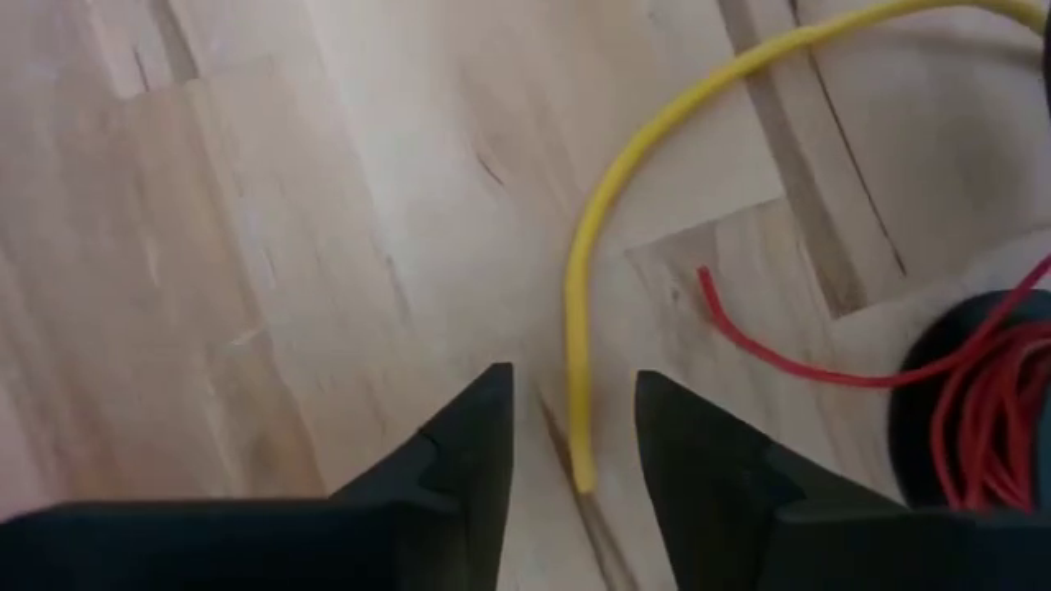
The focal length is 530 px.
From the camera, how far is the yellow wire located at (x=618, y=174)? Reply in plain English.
It's about 117 mm away.
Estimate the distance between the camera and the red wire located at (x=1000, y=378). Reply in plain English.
Looks like 115 mm.
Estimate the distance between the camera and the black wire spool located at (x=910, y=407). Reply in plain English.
120 mm from the camera.
